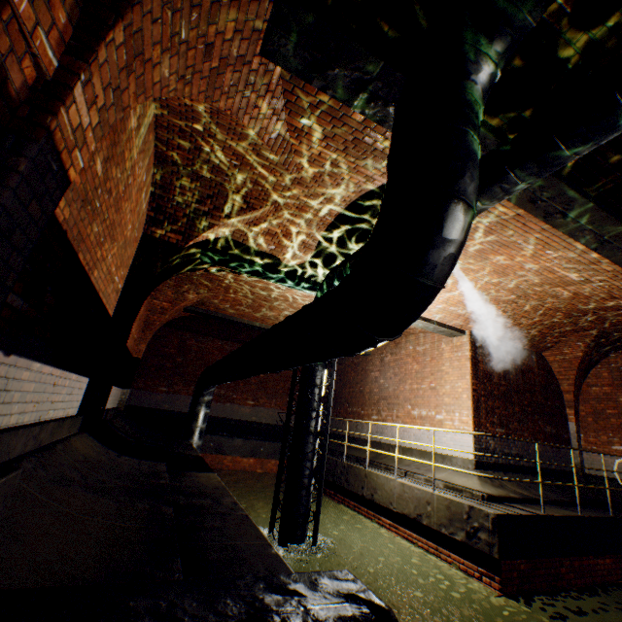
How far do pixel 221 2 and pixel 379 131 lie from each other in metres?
2.09

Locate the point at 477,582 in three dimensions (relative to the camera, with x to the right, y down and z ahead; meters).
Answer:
(2.96, 4.83, 5.53)

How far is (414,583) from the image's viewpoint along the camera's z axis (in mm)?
6691

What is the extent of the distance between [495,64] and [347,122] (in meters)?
1.93

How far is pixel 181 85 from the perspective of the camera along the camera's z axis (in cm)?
270

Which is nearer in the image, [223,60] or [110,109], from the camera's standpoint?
[110,109]

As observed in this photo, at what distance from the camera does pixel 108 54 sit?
1818 mm

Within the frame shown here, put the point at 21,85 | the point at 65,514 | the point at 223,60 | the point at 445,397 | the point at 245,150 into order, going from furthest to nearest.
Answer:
the point at 445,397
the point at 245,150
the point at 223,60
the point at 65,514
the point at 21,85

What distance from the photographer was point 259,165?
16.2ft

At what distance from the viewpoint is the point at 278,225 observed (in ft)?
20.8

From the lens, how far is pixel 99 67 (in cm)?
179

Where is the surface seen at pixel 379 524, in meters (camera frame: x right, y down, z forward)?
(1.77, 5.51, 8.03)

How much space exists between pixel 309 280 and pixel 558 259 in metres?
5.13

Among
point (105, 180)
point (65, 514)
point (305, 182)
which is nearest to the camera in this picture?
point (65, 514)

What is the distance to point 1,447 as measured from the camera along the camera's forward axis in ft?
7.64

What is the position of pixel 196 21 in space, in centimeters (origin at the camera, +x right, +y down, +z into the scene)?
(-85, -216, 232)

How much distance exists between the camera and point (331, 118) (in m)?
3.74

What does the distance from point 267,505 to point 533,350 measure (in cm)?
1209

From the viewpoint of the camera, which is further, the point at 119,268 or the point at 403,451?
the point at 403,451

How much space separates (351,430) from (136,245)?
11.8m

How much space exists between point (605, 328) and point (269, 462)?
13.0 metres

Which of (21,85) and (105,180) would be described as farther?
(105,180)

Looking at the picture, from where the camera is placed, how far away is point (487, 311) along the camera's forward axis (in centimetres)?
888
